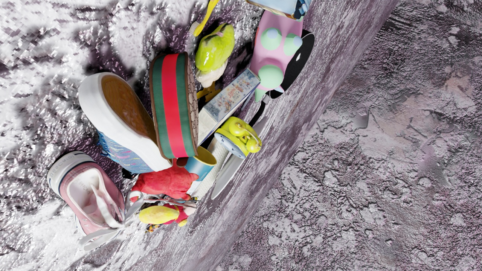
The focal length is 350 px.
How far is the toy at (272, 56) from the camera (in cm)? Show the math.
Edges: (274, 13), (256, 102)
Actual size across the line of sight ≈ 19.3 cm
Apparent size = √((274 - 256)² + (102 - 13)²) = 91 px
Distance = focal length · actual size / apparent size = 350 · 19.3 / 91 = 74.2 cm
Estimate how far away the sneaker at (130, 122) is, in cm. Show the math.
Edges: (98, 73), (145, 172)
Actual size across the line of sight ≈ 15.2 cm
Apparent size = √((145 - 98)² + (172 - 73)²) = 110 px
Distance = focal length · actual size / apparent size = 350 · 15.2 / 110 = 48.4 cm
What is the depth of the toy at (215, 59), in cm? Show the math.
Edges: (227, 23), (202, 86)
Actual size across the line of sight ≈ 11.8 cm
Apparent size = √((227 - 202)² + (86 - 23)²) = 68 px
Distance = focal length · actual size / apparent size = 350 · 11.8 / 68 = 60.7 cm
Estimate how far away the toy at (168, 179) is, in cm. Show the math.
Edges: (131, 187), (190, 197)
Actual size across the line of sight ≈ 11.3 cm
Apparent size = √((190 - 131)² + (197 - 187)²) = 60 px
Distance = focal length · actual size / apparent size = 350 · 11.3 / 60 = 65.9 cm
